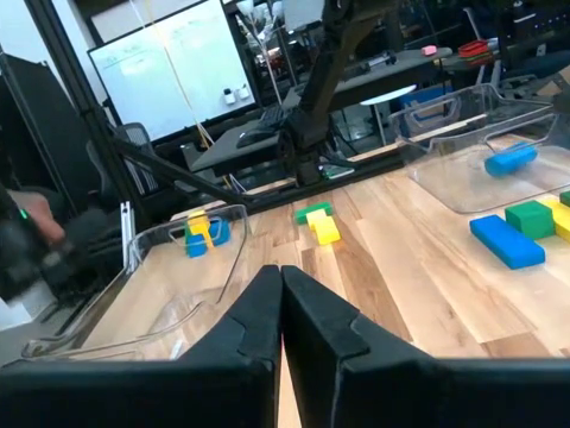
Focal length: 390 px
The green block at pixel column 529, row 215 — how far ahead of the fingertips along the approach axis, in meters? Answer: roughly 0.266 meters
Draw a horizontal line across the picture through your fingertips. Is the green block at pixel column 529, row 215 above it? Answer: yes
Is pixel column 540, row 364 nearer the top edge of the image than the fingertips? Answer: no
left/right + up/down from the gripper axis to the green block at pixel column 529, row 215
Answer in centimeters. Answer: 27.1 centimeters right; 8.1 centimeters down
